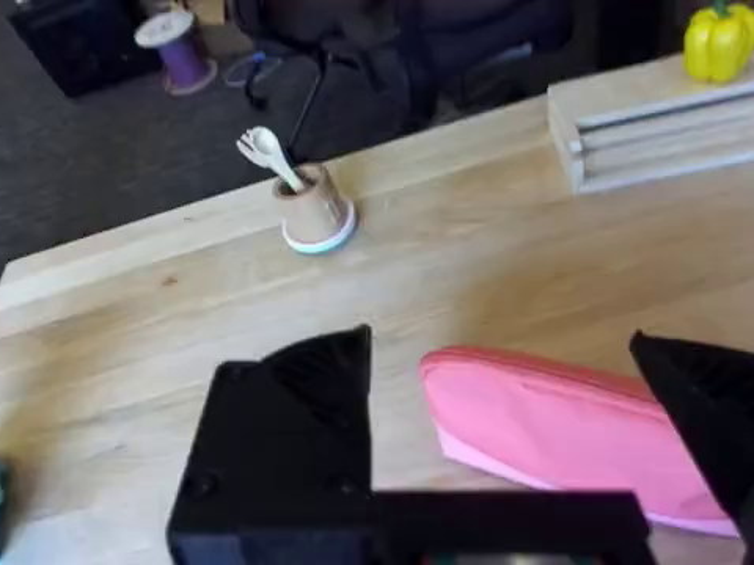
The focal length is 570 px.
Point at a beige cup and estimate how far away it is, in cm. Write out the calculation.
Location: (313, 209)
Opposite edges: (283, 227), (338, 193)
Size in pixels = √((338 - 283)² + (227 - 193)²) = 65 px
Actual size ≈ 6.4 cm
Depth = focal length × actual size / size in pixels = 570 × 6.4 / 65 = 56.1 cm
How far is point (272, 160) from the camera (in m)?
0.545
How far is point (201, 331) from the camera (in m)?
0.552
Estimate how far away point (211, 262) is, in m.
0.605
